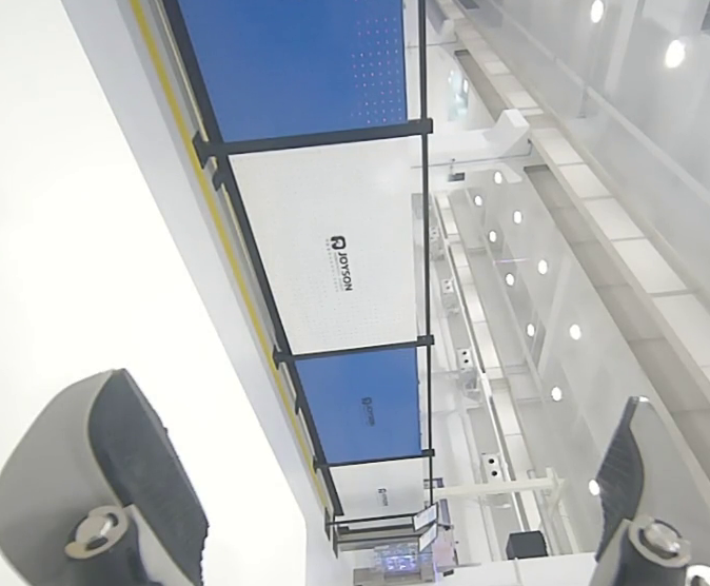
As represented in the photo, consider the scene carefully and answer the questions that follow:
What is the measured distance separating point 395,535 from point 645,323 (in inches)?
127.36

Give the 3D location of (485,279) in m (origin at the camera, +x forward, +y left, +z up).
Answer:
(6.692, -1.858, 0.163)

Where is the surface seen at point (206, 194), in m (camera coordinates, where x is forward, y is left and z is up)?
(2.348, 0.677, 0.435)

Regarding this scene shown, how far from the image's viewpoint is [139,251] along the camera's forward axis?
44.8cm

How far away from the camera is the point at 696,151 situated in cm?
383.0

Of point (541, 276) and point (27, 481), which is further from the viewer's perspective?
point (541, 276)

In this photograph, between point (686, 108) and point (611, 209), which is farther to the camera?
point (611, 209)

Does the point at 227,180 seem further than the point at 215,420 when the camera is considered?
Yes

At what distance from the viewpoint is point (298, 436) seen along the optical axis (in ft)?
11.202

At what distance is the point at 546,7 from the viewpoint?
5.750m

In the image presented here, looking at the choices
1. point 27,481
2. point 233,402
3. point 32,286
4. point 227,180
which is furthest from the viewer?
point 227,180

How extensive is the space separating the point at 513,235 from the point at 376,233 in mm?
4547

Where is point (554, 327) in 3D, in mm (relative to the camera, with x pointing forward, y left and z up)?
(5601, -2440, -423)

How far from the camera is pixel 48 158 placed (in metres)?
0.348

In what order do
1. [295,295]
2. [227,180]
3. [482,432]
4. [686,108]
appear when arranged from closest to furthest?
1. [227,180]
2. [295,295]
3. [686,108]
4. [482,432]

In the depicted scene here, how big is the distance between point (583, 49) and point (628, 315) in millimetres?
2768

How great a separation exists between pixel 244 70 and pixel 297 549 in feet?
6.463

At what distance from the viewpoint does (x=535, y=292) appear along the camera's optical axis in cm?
599.4

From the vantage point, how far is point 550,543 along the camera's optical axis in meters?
4.707

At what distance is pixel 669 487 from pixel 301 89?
91.35 inches

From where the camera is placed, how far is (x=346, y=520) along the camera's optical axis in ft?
13.866

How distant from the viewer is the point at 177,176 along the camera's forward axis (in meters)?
2.071

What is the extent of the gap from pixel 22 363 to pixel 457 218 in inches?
270.67
